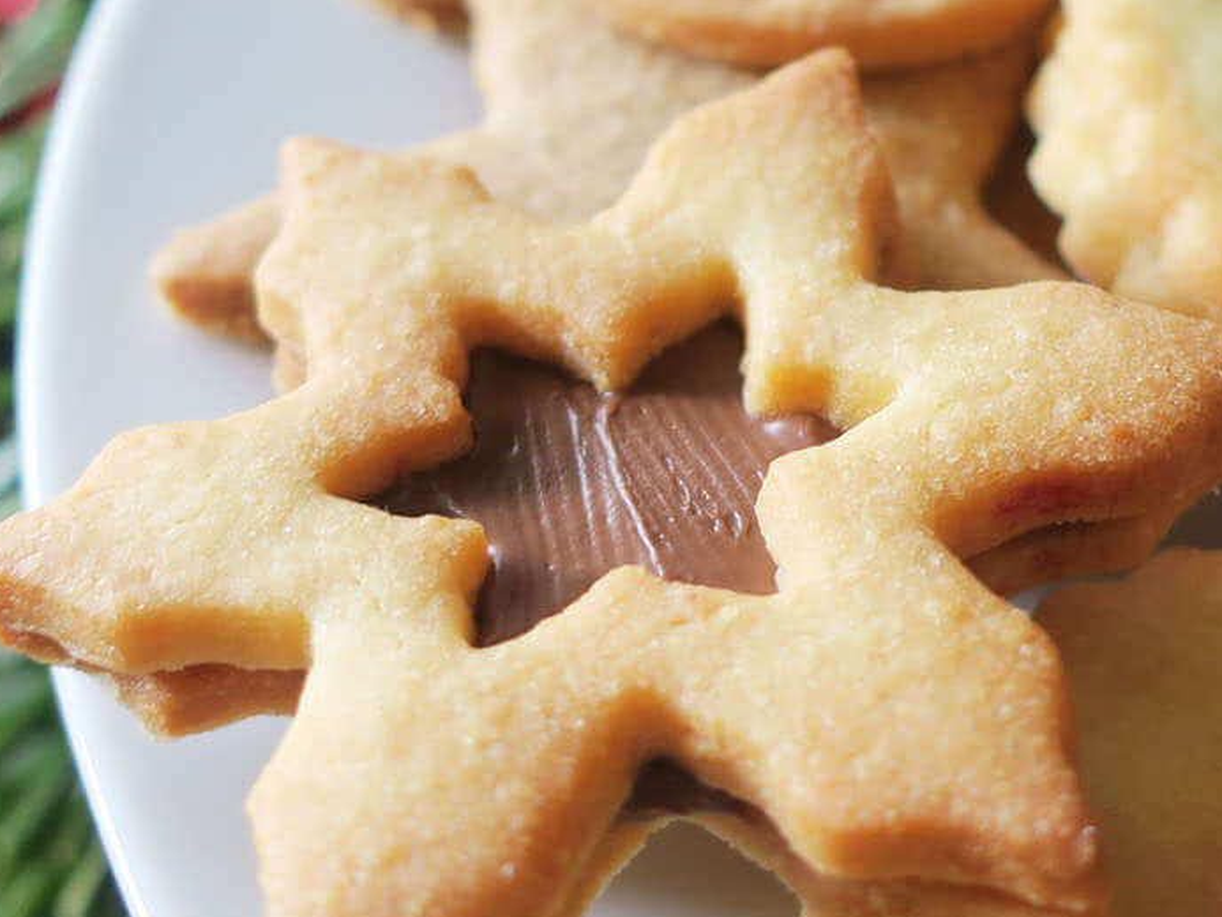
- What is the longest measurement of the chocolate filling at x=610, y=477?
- ~2.3 cm
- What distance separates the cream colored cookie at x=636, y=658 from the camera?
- ~16.3 cm
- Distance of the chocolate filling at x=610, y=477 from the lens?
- ~17.5 cm
